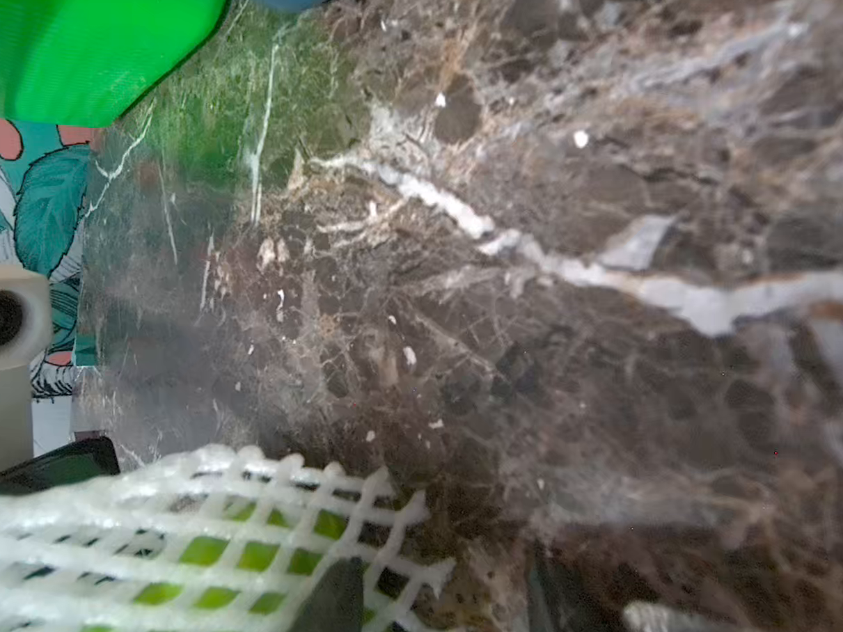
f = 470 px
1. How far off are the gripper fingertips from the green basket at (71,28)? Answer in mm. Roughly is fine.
280 mm
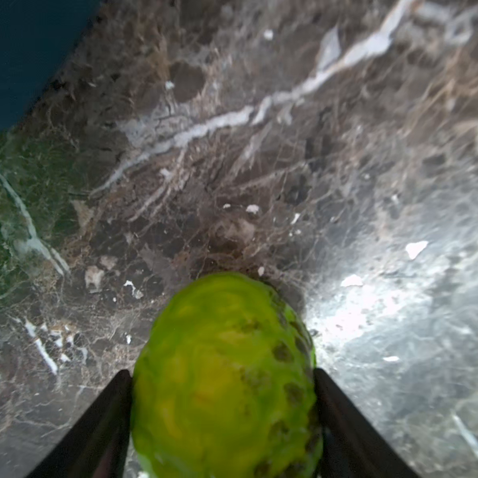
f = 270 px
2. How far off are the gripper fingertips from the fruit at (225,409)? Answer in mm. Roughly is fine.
27 mm
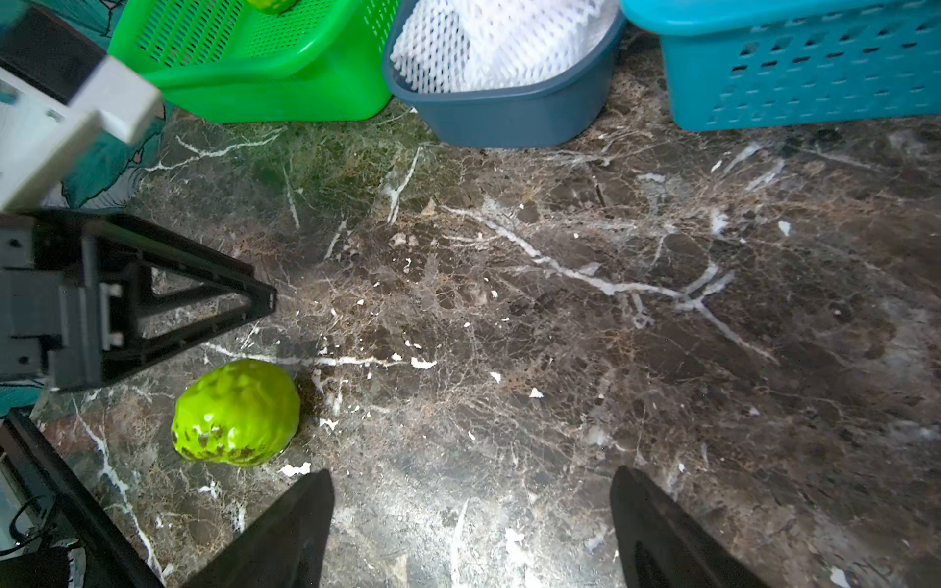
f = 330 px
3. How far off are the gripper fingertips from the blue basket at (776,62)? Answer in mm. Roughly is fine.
208 mm
